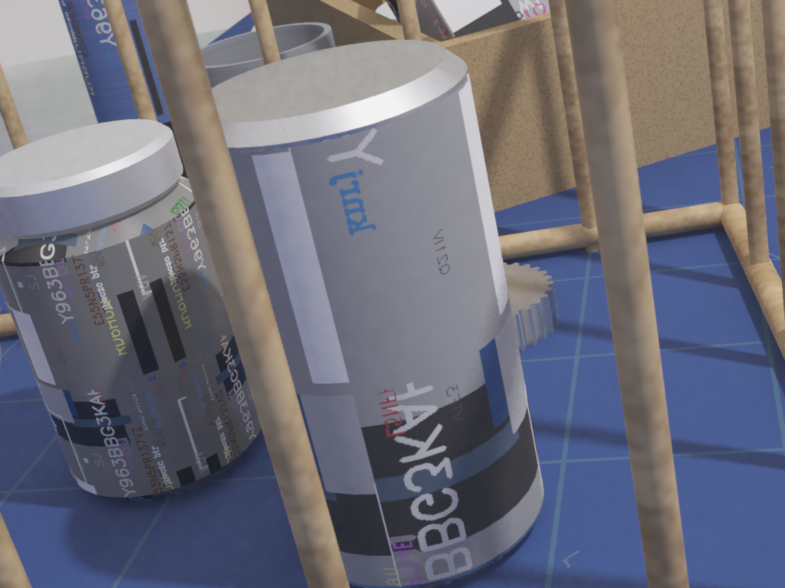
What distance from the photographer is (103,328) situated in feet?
1.03

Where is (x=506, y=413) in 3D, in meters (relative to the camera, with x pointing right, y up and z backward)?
(0.027, -0.028, -0.274)

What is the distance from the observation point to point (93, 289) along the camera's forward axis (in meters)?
0.31

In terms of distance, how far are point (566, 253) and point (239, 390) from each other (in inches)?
6.17

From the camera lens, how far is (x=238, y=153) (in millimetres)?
237

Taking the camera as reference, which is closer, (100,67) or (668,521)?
(668,521)

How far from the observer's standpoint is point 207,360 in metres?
0.33

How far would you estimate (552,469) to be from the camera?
0.32 meters

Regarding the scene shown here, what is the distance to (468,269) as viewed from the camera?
0.837ft

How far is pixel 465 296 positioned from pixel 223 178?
0.11 metres

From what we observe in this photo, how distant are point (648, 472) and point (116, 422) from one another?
0.20 m

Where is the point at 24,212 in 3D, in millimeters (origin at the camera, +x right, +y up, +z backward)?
(-97, 21, -304)

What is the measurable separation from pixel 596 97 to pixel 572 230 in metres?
0.30

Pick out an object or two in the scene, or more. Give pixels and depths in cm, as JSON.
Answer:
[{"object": "jar", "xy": [122, 311], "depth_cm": 31.4}]

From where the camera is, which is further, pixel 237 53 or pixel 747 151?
pixel 237 53

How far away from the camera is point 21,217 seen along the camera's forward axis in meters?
0.30

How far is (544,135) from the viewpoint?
1.620 feet
